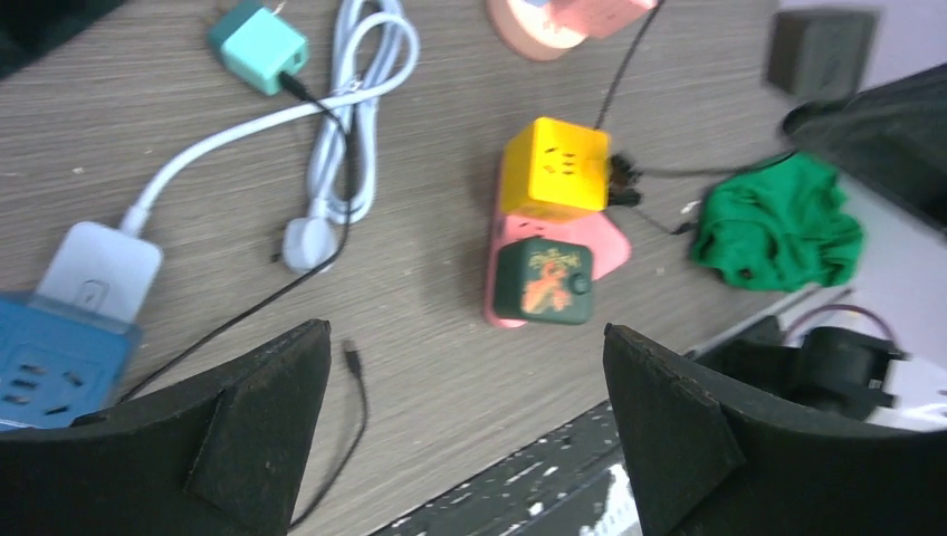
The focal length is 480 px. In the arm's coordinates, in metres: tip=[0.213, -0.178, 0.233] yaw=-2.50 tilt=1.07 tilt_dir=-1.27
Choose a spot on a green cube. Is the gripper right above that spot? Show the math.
Green cube: at (544, 267)
Going straight down, the gripper lands at: (308, 323)
Gap right in the picture ≈ 0.133 m
Gap up in the picture ≈ 0.038 m
Picture right, in the arm's axes = (cos(yaw), sin(yaw)) = (cos(-2.50), sin(-2.50)) = (-0.801, -0.598)
Picture up, in the arm's axes = (-sin(yaw), cos(yaw)) = (0.598, -0.801)
Move = gap right × picture right + gap up × picture up = 0.133 × (-0.801, -0.598) + 0.038 × (0.598, -0.801) = (-0.084, -0.110) m
Target = tip + move = (0.213, -0.178) + (-0.084, -0.110) = (0.129, -0.288) m
Length of the move = √((-0.084)² + (-0.110)²) = 0.138 m
Lined up (within 0.02 m)? 0.138 ≥ 0.02, so no
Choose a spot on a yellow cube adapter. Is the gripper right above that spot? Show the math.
Yellow cube adapter: at (554, 190)
Going straight down, the gripper lands at: (308, 323)
Gap right in the picture ≈ 0.140 m
Gap up in the picture ≈ 0.091 m
Picture right, in the arm's axes = (cos(yaw), sin(yaw)) = (cos(-2.50), sin(-2.50)) = (-0.801, -0.598)
Picture up, in the arm's axes = (-sin(yaw), cos(yaw)) = (0.598, -0.801)
Move = gap right × picture right + gap up × picture up = 0.140 × (-0.801, -0.598) + 0.091 × (0.598, -0.801) = (-0.058, -0.157) m
Target = tip + move = (0.213, -0.178) + (-0.058, -0.157) = (0.155, -0.335) m
Length of the move = √((-0.058)² + (-0.157)²) = 0.167 m
Lined up (within 0.02 m)? 0.167 ≥ 0.02, so no
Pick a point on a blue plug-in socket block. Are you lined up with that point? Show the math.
Blue plug-in socket block: at (67, 348)
Going straight down, the gripper lands at: (308, 323)
Gap right in the picture ≈ -0.117 m
Gap up in the picture ≈ -0.010 m
Picture right, in the arm's axes = (cos(yaw), sin(yaw)) = (cos(-2.50), sin(-2.50)) = (-0.801, -0.598)
Picture up, in the arm's axes = (-sin(yaw), cos(yaw)) = (0.598, -0.801)
Move = gap right × picture right + gap up × picture up = -0.117 × (-0.801, -0.598) + (-0.010) × (0.598, -0.801) = (0.088, 0.078) m
Target = tip + move = (0.213, -0.178) + (0.088, 0.078) = (0.301, -0.100) m
Length of the move = √(0.088² + 0.078²) = 0.118 m
Lined up (within 0.02 m)? 0.118 ≥ 0.02, so no
